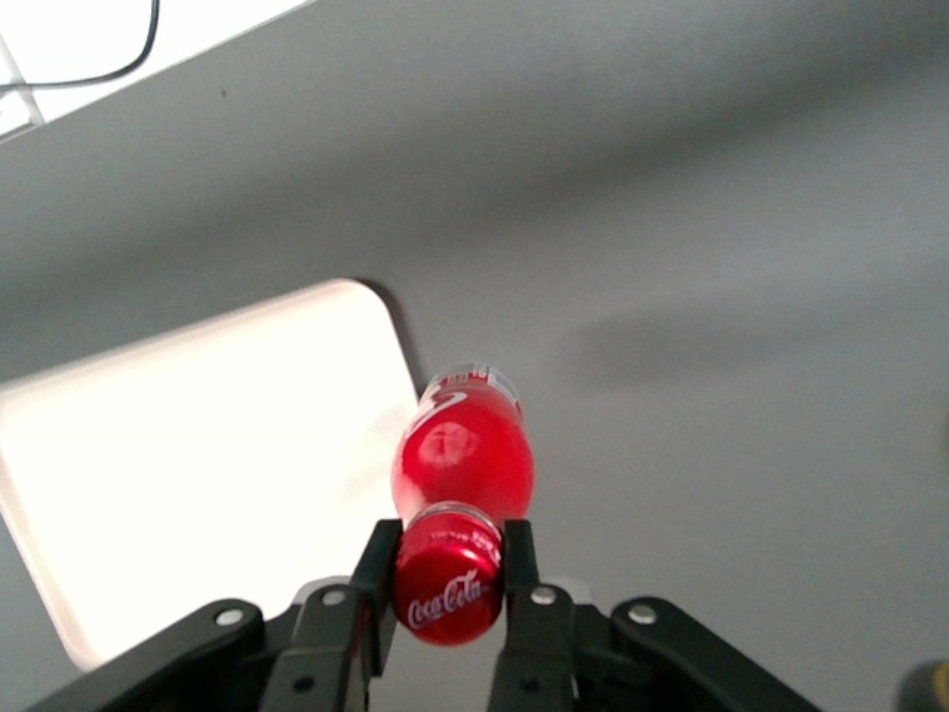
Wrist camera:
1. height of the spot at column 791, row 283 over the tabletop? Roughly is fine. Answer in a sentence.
Measured up from the tabletop, the spot at column 791, row 283 is at 0 mm.
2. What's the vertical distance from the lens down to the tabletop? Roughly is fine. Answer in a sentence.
The camera is 425 mm above the tabletop.
